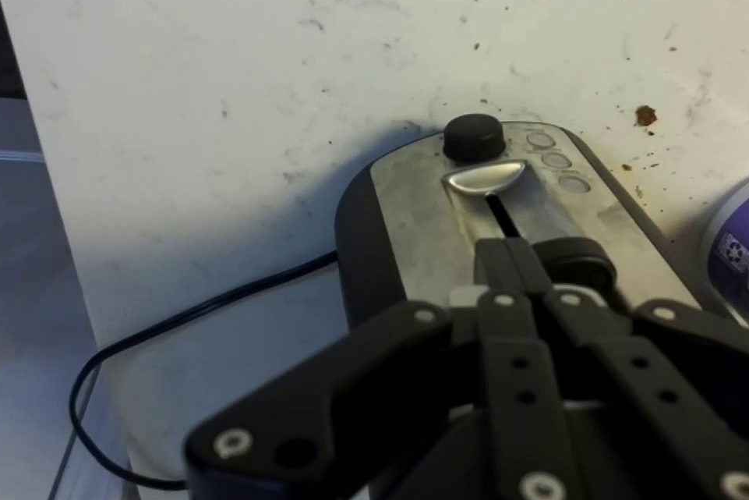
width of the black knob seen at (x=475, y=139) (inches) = 1.1
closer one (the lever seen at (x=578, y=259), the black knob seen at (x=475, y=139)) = lever
